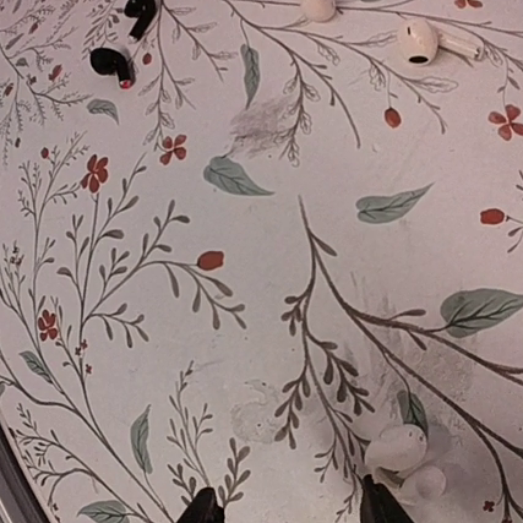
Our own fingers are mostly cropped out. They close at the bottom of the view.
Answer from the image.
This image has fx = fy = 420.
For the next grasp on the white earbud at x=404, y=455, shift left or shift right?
That's right.
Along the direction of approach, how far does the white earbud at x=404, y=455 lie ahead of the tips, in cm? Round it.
Approximately 2 cm.
